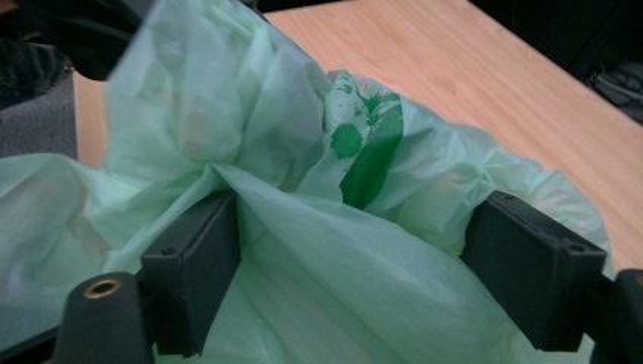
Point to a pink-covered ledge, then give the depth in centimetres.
pink-covered ledge not found
